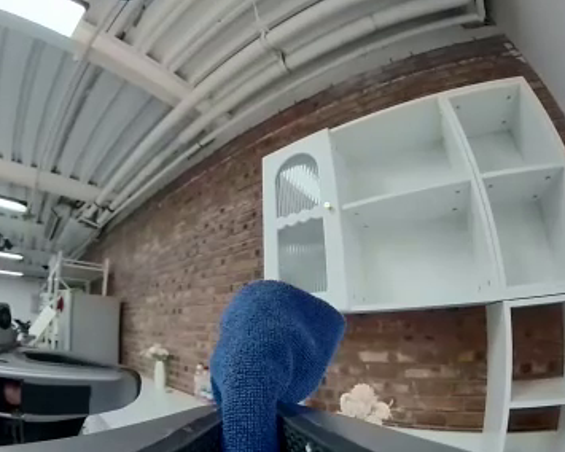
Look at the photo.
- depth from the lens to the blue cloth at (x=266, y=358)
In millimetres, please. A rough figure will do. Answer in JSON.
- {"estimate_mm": 88}
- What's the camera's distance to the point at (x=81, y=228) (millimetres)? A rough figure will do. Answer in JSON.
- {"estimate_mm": 2840}
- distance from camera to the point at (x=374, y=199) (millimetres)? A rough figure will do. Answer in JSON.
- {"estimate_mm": 717}
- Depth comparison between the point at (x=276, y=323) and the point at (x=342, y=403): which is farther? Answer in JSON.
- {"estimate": "point at (x=342, y=403)"}
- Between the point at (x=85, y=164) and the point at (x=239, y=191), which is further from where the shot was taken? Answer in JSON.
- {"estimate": "point at (x=85, y=164)"}
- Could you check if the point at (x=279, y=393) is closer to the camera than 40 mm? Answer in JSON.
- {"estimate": false}
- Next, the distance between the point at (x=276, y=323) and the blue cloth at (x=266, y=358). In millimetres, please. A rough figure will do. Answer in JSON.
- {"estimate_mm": 17}
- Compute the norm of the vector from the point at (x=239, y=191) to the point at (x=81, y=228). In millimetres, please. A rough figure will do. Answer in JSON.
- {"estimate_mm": 2911}
